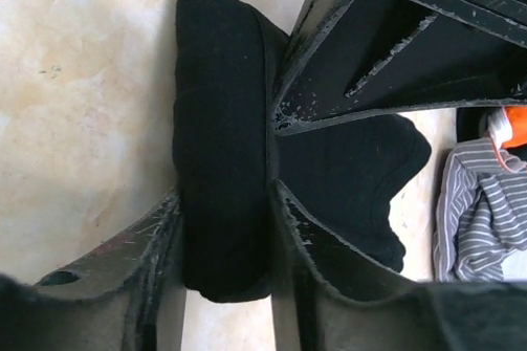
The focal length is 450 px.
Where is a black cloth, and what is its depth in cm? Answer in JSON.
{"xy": [229, 42], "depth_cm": 14.9}
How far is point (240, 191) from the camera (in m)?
0.142
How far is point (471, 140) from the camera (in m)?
0.351
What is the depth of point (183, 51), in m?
0.146
